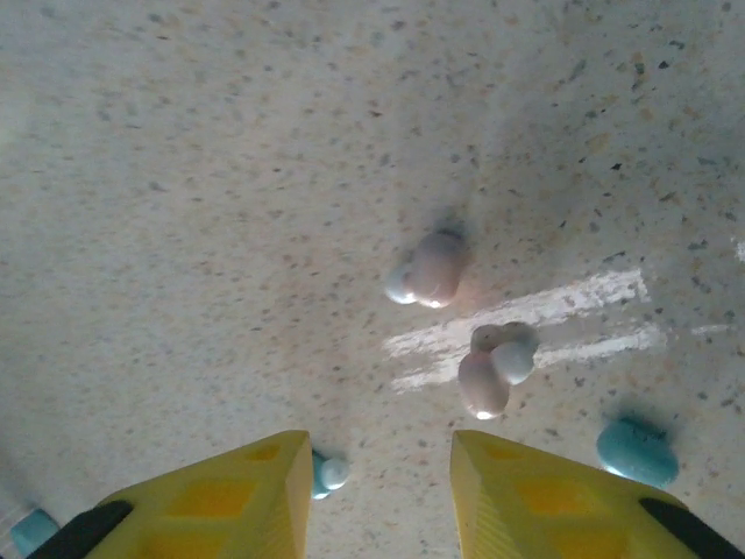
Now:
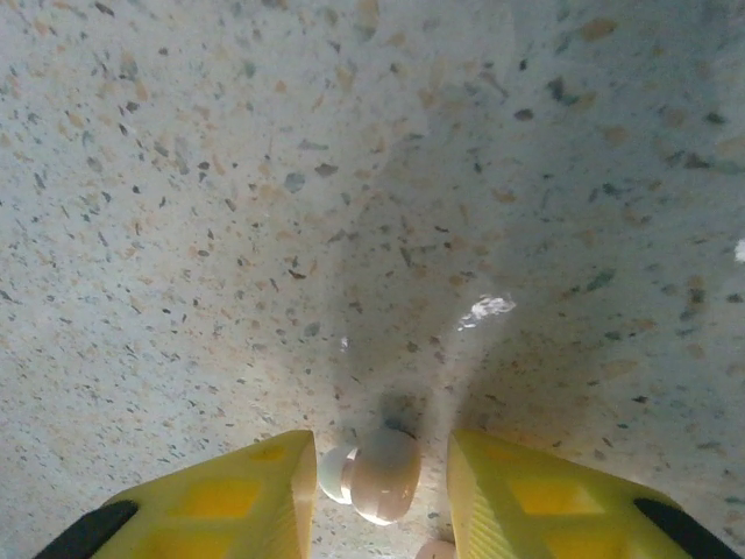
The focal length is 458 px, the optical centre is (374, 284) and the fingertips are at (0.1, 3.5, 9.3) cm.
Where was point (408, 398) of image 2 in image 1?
[452, 208]
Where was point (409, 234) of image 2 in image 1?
[451, 63]
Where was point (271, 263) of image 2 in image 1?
[358, 108]
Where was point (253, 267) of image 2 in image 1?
[345, 114]
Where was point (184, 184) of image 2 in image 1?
[302, 56]
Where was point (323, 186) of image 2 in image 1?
[396, 38]
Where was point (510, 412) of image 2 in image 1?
[527, 203]
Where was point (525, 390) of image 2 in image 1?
[536, 179]
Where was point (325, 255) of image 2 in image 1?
[396, 93]
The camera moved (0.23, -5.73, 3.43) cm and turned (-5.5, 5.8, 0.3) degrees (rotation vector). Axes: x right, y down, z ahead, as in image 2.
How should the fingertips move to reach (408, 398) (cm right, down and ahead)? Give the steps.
Same point in image 1: (452, 208)
Lens distortion: small
Corrected for the turn = (452, 208) rotated by (5.5, -5.8, -0.3) degrees = (406, 163)
Shift in y = 163 − 398 = -235 px
Pixels from centre = 163 − 284 = -121 px
Depth = (focal length × move down − pixels from centre × move ahead) / shift = (458 × (-5.73) − (-121) × 3.43) / (-235) = (-2624.34 − (-415.03)) / (-235) = -2209.31 / (-235) = 9.4 cm
Right of the camera = (x − centre x) × depth / focal length = (408 − 374) × 9.4 / 458 = 0.7 cm
Down from the camera = (y − centre y) × depth / focal length = (398 − 284) × 9.4 / 458 = 2.3 cm
Offset = (right, down, depth) − fingertips = (0.7, 2.3, 9.4) − (0.1, 3.5, 9.3) = (0.6, -1.2, 0.1) cm
If I closed now, would that point be between the fingertips? maybe
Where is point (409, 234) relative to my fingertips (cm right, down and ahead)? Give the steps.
Same point in image 1: (451, 63)
Lens distortion: small
Corrected for the turn = (451, 63) rotated by (5.5, -5.8, -0.3) degrees = (405, 9)
Shift in y = 9 − 234 = -225 px
Pixels from centre = 9 − 284 = -275 px
Depth = (focal length × move down − pixels from centre × move ahead) / shift = (458 × (-5.73) − (-275) × 3.43) / (-225) = (-2624.34 − (-943.25)) / (-225) = -1681.09 / (-225) = 7.5 cm
Right of the camera = (x − centre x) × depth / focal length = (409 − 374) × 7.5 / 458 = 0.6 cm
Down from the camera = (y − centre y) × depth / focal length = (234 − 284) × 7.5 / 458 = -0.8 cm
Offset = (right, down, depth) − fingertips = (0.6, -0.8, 7.5) − (0.1, 3.5, 9.3) = (0.5, -4.3, -1.8) cm
If I closed now, would that point be between the fingertips? no
